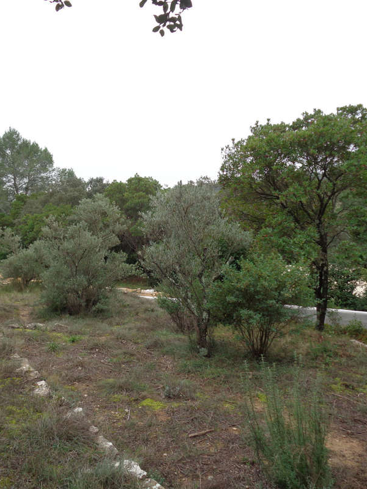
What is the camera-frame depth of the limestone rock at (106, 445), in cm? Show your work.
Edges: (97, 436), (116, 455)
Real size parallel to the image plane ≈ 19.5 cm
Apparent size = sqrt((116 - 97)^2 + (455 - 436)^2) = 27 px
Focal length ≈ 360 px
Distance = focal length * real size / apparent size = 360 * 19.5 / 27 = 260.0 cm
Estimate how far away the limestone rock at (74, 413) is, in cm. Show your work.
Edges: (65, 415), (84, 413)
Real size parallel to the image plane ≈ 16.1 cm
Apparent size = sqrt((84 - 65)^2 + (415 - 413)^2) = 19 px
Distance = focal length * real size / apparent size = 360 * 16.1 / 19 = 305.1 cm
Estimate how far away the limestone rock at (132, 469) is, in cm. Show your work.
Edges: (116, 461), (147, 478)
Real size parallel to the image plane ≈ 23.0 cm
Apparent size = sqrt((147 - 116)^2 + (478 - 461)^2) = 35 px
Distance = focal length * real size / apparent size = 360 * 23.0 / 35 = 236.6 cm
